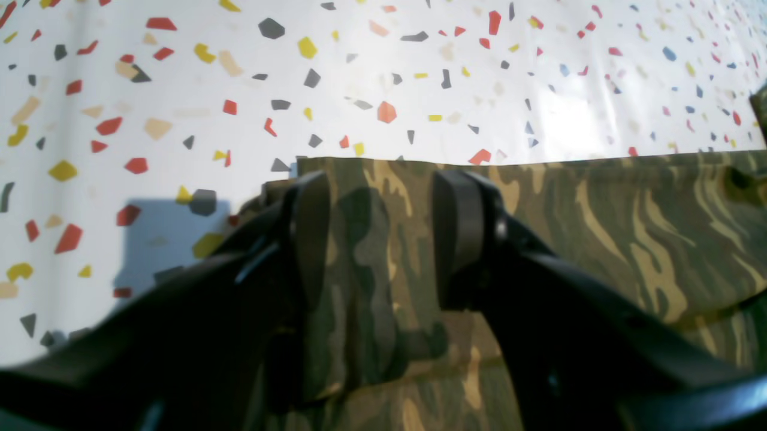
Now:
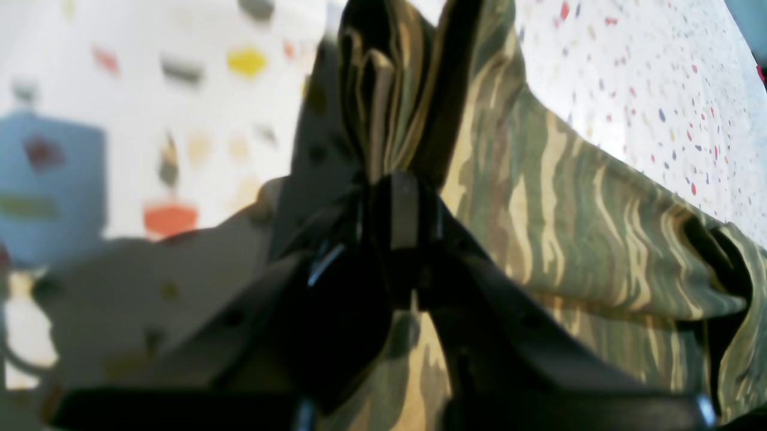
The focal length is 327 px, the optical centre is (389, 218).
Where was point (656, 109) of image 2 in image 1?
[659, 51]
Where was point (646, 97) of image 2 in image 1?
[638, 46]
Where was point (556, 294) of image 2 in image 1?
hidden
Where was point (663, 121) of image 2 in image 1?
[672, 60]
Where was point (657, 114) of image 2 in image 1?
[662, 55]
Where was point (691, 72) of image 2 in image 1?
out of view
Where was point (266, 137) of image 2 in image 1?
hidden
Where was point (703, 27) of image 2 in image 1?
out of view
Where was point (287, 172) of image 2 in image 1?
hidden
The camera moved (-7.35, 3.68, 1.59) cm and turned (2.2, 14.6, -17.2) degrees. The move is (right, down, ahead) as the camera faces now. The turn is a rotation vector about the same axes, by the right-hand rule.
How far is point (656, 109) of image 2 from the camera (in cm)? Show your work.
In image 1: (659, 51)
Lens distortion: small
Corrected for the turn = (659, 51) rotated by (-2.2, -14.6, 17.2) degrees = (567, 152)
Disparity in x = 567 − 656 = -89 px
Pixels from centre = 567 − 389 = 178 px
Depth = (focal length × move right − pixels from centre × move ahead) / disparity = (327 × (-7.35) − 178 × 1.59) / (-89) = (-2403.45 − 283.02) / (-89) = -2686.47 / (-89) = 30.2 cm
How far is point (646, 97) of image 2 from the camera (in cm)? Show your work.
In image 1: (638, 46)
Lens distortion: small
Corrected for the turn = (638, 46) rotated by (-2.2, -14.6, 17.2) degrees = (554, 142)
Disparity in x = 554 − 646 = -92 px
Pixels from centre = 554 − 389 = 165 px
Depth = (focal length × move right − pixels from centre × move ahead) / disparity = (327 × (-7.35) − 165 × 1.59) / (-92) = (-2403.45 − 262.35) / (-92) = -2665.8 / (-92) = 29.0 cm
